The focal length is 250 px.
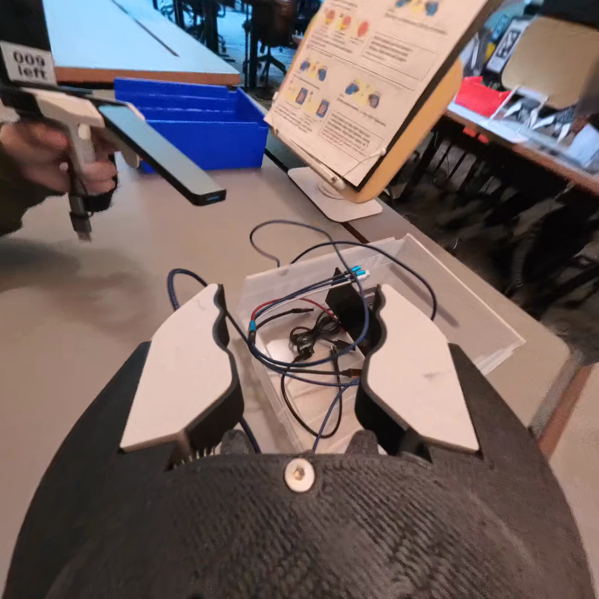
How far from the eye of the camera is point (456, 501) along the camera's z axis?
0.05 metres

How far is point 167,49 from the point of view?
3.002 feet

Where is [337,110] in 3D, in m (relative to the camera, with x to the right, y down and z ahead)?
(0.068, -0.344, 0.457)

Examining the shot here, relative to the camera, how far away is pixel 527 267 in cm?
159.3

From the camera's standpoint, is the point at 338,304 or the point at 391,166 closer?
the point at 338,304

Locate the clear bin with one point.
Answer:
(454, 291)

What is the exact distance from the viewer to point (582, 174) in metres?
1.06

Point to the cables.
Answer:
(311, 337)

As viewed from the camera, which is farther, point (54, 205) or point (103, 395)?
point (54, 205)

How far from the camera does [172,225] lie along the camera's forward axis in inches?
17.95

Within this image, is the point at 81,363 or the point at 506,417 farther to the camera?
the point at 81,363

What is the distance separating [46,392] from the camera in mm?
271

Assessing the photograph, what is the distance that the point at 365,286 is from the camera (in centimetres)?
45.1

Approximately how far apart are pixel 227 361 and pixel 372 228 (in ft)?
1.83

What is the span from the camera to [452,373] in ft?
0.25

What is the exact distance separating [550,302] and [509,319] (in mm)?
1584

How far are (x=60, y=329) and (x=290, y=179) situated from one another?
21.36 inches

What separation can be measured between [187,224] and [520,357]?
62.9cm

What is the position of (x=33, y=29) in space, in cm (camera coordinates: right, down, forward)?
(-25.5, -25.9, 24.1)
